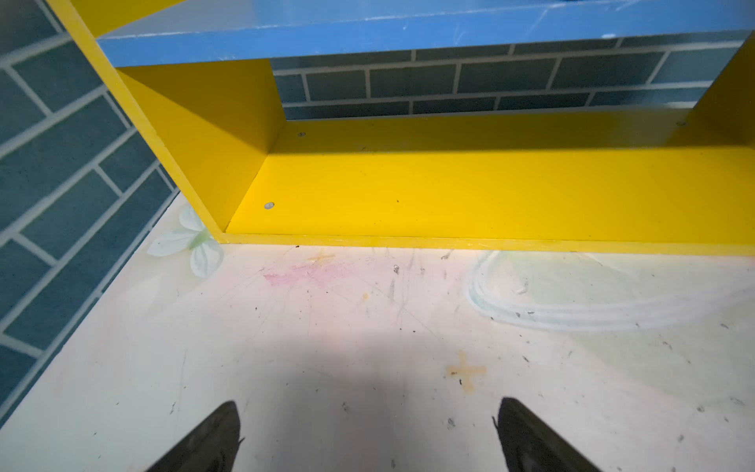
<question>How far off are the gripper fingertips from the blue board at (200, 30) (centimetres)? Roughly is fine.</question>
<answer>about 18 centimeters</answer>
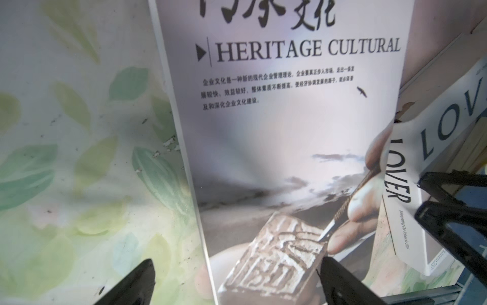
<question>How far off are the gripper fingertips from the book at (283, 73) (centimetres)? Roughly is fine.</question>
<answer>about 10 centimeters</answer>
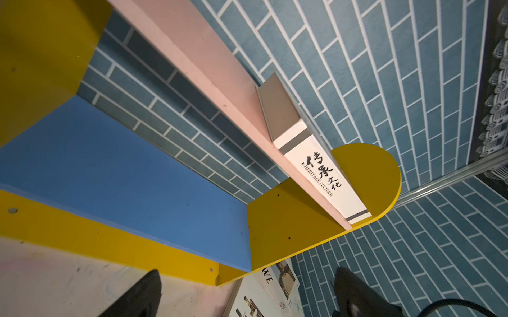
<question>How far off are the gripper fingertips from the book at (297, 139) (centimetres)? Roughly is fine.</question>
<answer>about 16 centimeters</answer>
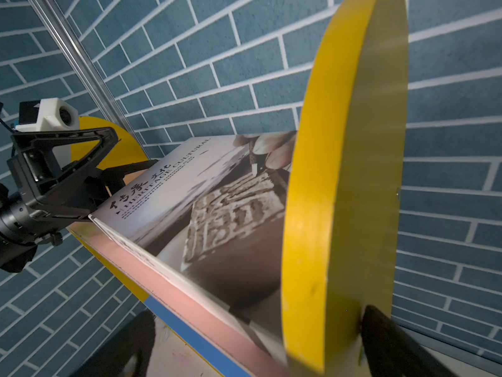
<question>How far off are the gripper fingertips from the book (centimetres)? Roughly is fine.</question>
<answer>about 9 centimeters</answer>
